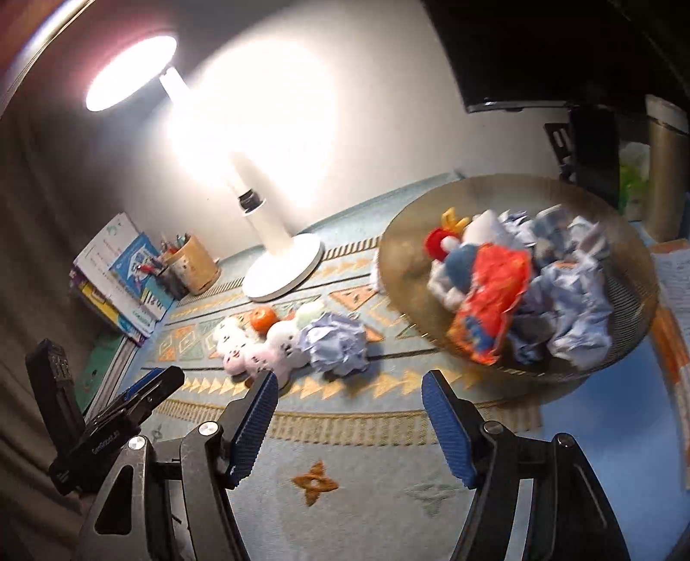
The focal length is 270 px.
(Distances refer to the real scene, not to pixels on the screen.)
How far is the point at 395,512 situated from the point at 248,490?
0.485 feet

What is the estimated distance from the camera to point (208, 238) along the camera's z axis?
564 mm

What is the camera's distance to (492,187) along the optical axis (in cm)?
27.6

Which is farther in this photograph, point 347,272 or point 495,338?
point 347,272

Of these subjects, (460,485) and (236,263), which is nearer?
(460,485)

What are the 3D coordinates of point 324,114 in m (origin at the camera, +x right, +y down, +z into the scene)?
(-0.037, -0.302, 0.340)

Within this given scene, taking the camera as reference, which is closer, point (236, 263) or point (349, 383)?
point (349, 383)

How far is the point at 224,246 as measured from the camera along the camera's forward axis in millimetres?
575

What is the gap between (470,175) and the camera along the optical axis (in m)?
0.372

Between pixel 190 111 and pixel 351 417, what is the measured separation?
56.4 cm

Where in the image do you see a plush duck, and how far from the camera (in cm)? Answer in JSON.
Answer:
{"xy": [456, 255], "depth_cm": 19.5}

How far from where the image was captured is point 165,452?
0.061 m

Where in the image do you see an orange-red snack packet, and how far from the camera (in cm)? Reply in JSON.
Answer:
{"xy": [492, 297], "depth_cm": 16.0}

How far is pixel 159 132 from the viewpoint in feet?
1.181

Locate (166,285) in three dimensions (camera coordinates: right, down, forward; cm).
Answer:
(-50.3, -5.8, 60.9)

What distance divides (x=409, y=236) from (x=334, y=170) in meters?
0.228

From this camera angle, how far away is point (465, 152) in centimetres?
34.4

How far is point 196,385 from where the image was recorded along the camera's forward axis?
0.348m

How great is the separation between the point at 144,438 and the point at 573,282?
0.231 m
